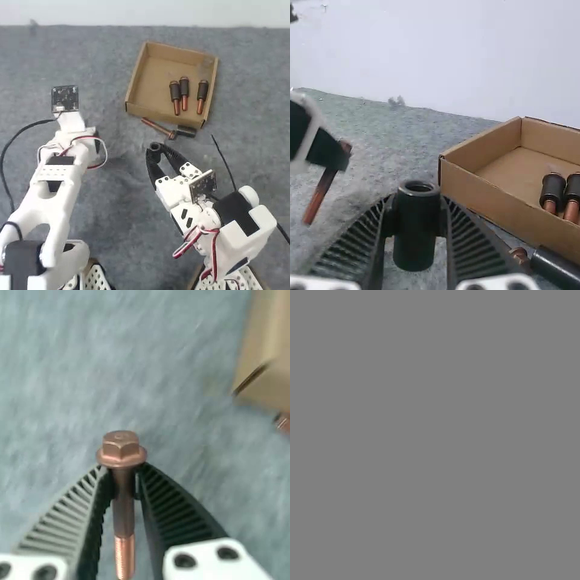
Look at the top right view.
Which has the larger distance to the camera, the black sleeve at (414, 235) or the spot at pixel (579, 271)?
the spot at pixel (579, 271)
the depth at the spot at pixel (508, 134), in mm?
about 322 mm
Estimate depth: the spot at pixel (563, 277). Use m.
about 0.173 m
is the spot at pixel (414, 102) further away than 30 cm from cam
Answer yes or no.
yes
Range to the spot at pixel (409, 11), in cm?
about 44.9 cm
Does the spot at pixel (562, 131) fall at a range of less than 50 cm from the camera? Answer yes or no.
yes
